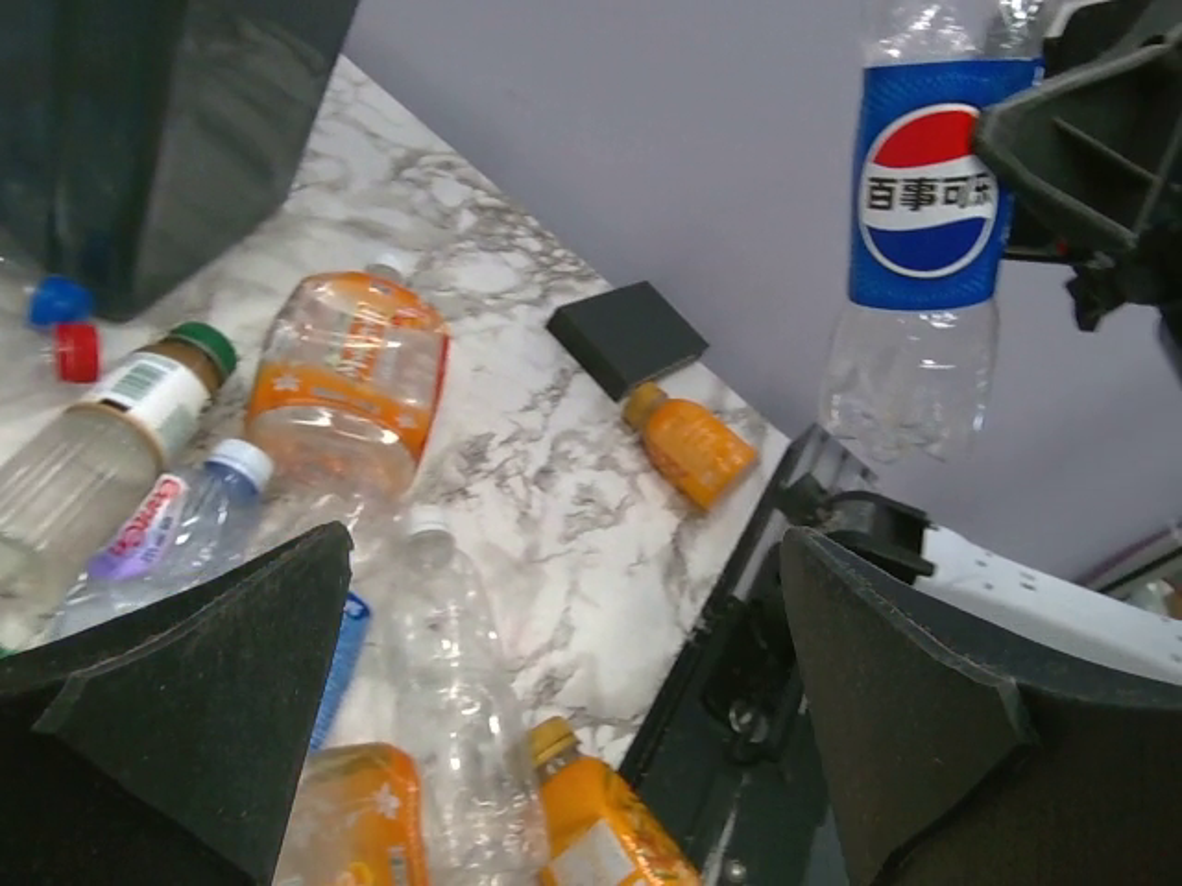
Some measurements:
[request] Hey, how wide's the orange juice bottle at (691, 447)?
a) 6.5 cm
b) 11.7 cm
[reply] a
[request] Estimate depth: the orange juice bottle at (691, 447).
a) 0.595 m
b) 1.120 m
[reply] a
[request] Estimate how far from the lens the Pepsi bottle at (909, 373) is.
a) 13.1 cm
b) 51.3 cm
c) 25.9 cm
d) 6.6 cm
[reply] c
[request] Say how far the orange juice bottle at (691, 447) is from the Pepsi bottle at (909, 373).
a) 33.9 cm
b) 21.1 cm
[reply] a
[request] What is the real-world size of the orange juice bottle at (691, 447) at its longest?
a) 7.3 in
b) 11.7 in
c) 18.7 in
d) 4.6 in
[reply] d
